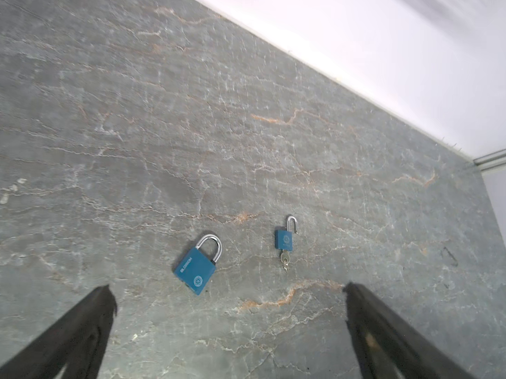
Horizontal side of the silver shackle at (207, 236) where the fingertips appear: right
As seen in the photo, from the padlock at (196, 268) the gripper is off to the right.
